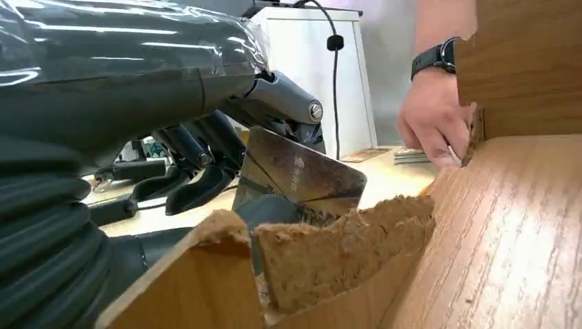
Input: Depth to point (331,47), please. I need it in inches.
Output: Around 19.4 inches.
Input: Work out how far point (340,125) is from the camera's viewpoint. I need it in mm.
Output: Somewhere near 505 millimetres.
